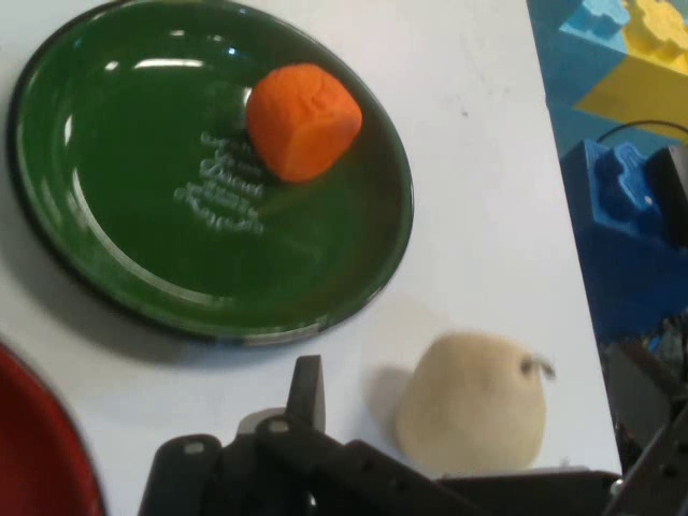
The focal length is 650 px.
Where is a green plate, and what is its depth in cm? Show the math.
Pixel: (144, 183)
Opposite edges: (22, 74), (398, 262)
Size in the image = √((398 - 22)² + (262 - 74)²) = 420 px
True size ≈ 22.6 cm
Distance from the camera = focal length × true size / size in the image = 650 × 22.6 / 420 = 35.0 cm
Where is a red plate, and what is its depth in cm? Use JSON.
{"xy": [46, 470], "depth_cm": 26.1}
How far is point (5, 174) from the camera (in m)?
0.330
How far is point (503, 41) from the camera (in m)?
0.578
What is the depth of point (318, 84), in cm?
38.7
